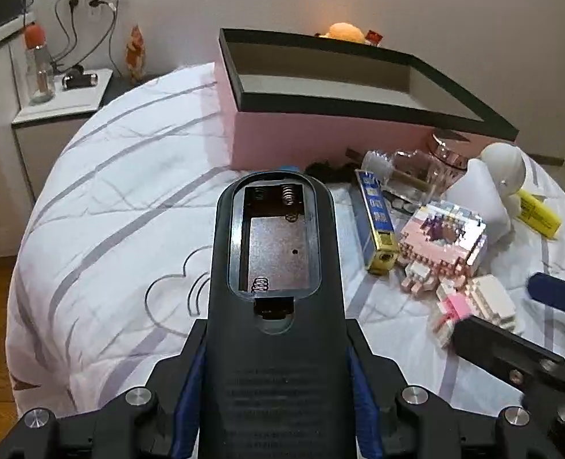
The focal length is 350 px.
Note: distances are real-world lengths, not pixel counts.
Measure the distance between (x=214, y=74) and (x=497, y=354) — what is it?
393 millimetres

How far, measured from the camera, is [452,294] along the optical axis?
6.82 inches

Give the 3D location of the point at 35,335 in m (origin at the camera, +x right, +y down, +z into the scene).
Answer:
(-0.158, 0.068, 0.180)

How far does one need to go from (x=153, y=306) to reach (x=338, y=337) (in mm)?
98

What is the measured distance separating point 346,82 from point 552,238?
0.320 meters

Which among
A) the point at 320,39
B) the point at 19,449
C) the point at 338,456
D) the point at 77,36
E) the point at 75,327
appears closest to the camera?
the point at 19,449

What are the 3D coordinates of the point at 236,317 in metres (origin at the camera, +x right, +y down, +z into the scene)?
(-0.012, 0.024, 0.094)

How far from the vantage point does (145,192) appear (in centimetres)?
21.6

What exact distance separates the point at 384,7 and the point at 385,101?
1240 millimetres

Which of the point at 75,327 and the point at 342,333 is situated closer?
the point at 342,333

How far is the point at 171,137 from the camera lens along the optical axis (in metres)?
0.273

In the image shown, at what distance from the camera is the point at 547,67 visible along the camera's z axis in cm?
172.8

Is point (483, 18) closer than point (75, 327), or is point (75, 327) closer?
point (75, 327)

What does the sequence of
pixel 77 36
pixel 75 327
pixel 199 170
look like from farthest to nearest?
1. pixel 77 36
2. pixel 199 170
3. pixel 75 327

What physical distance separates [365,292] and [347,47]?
373mm

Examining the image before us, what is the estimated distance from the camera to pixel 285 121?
236mm

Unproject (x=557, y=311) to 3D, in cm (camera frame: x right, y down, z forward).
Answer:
(19.4, 5.6, 18.8)

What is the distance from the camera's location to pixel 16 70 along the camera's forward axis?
78.9 cm

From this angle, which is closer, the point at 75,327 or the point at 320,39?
the point at 75,327

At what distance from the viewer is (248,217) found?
0.119 metres

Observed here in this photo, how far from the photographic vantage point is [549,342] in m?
0.168

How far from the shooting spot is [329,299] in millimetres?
100

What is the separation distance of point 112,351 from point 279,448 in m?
0.096
